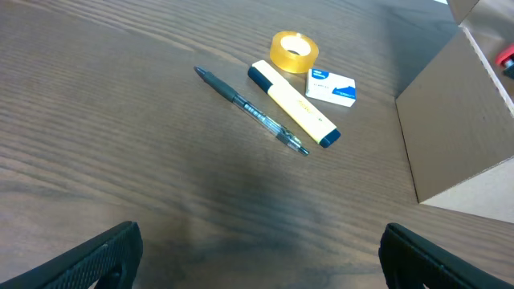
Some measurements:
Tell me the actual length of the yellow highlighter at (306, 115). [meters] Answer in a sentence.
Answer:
Measured along its longest side, the yellow highlighter at (306, 115) is about 0.116 meters.
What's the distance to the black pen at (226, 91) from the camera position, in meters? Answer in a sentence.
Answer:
The black pen at (226, 91) is at a depth of 0.255 meters.
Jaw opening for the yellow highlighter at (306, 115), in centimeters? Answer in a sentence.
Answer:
The yellow highlighter at (306, 115) is approximately 2.3 centimeters in width.
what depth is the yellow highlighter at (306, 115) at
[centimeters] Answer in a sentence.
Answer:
The depth of the yellow highlighter at (306, 115) is 25.2 centimeters.
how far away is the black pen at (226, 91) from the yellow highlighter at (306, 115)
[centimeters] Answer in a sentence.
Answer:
The 3D distance between the yellow highlighter at (306, 115) and the black pen at (226, 91) comes to 8.1 centimeters.
